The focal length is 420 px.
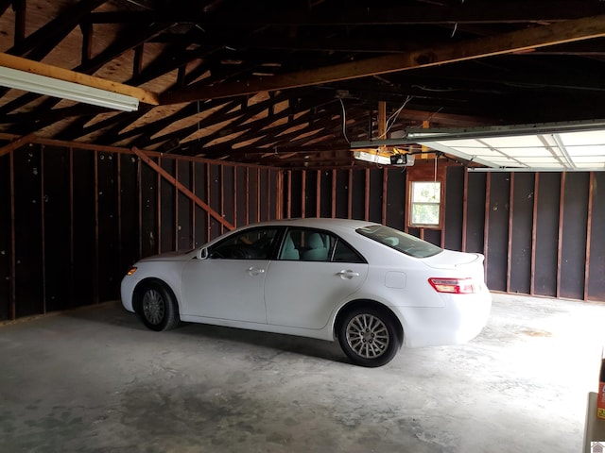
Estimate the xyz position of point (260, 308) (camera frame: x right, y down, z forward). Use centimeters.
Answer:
(-44, 86, 439)

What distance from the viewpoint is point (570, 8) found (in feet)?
8.00

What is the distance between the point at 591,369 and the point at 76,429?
4.56m

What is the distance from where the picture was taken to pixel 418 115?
6.59 meters

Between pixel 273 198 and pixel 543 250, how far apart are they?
611 centimetres

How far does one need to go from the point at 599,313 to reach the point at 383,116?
4656 millimetres

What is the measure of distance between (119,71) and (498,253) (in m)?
7.36

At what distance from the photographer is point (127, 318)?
19.1 feet

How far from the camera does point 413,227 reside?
928 centimetres

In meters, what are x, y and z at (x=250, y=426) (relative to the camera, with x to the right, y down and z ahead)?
(-0.37, 1.41, 2.95)

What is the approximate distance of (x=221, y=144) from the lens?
308 inches

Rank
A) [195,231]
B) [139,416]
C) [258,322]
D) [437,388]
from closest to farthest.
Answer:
[139,416] < [437,388] < [258,322] < [195,231]

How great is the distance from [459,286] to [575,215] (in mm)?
5410

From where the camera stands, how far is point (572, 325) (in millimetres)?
5762

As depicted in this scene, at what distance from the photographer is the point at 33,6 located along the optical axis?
345 cm

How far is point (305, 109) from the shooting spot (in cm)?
654

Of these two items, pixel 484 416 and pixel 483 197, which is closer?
pixel 484 416

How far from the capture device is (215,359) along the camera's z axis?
4.24m

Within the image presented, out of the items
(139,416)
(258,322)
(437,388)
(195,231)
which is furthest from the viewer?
(195,231)

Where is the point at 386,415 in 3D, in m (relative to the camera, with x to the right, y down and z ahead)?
(0.62, 1.41, 3.11)

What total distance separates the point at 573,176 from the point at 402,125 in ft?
10.6

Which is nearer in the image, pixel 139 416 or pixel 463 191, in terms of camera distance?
pixel 139 416

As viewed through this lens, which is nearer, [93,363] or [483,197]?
[93,363]
